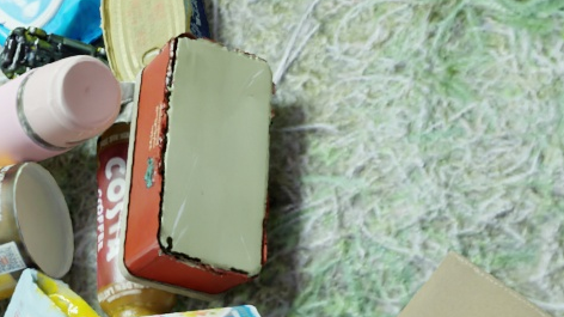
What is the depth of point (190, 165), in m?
0.712
